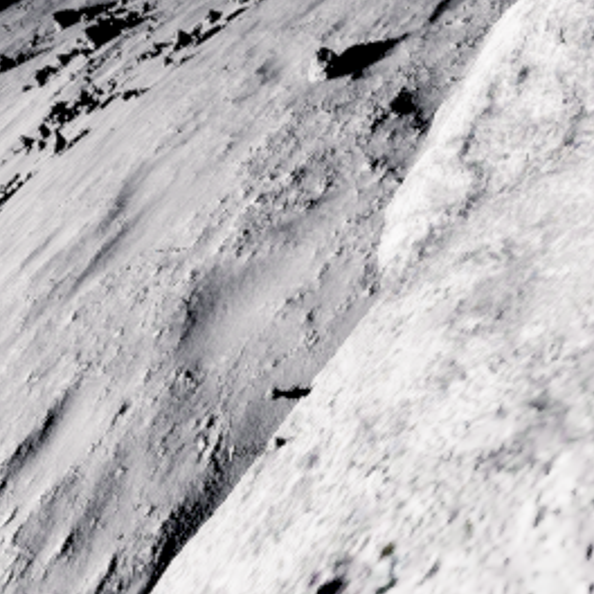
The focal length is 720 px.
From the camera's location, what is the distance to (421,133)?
188 inches

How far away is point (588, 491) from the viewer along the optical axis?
4.88ft

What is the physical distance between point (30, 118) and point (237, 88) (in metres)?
26.1

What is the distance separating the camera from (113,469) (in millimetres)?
3964

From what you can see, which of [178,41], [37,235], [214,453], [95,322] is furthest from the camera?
[178,41]

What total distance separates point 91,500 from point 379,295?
1.66 meters

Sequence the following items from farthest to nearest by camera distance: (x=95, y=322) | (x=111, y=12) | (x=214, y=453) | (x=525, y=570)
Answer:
1. (x=111, y=12)
2. (x=95, y=322)
3. (x=214, y=453)
4. (x=525, y=570)

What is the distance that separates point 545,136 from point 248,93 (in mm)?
5703

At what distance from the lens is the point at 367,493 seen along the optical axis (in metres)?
2.17

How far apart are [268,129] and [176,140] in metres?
2.13

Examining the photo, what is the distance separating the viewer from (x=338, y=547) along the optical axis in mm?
2063

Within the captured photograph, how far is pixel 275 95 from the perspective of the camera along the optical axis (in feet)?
25.1

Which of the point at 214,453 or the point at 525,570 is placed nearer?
the point at 525,570

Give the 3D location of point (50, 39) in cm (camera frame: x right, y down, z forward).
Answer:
(-1752, -1908, 5491)

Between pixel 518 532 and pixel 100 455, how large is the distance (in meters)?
2.98

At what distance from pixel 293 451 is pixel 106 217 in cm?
542

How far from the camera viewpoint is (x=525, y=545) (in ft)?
4.95

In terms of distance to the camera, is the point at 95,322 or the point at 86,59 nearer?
the point at 95,322

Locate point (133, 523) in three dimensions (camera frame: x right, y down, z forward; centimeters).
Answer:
(-66, 94, 354)

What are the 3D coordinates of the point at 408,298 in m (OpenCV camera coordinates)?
(0.51, 0.00, 3.24)

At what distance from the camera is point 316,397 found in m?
3.22

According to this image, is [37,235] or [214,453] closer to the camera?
[214,453]

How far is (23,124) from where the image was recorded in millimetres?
32033
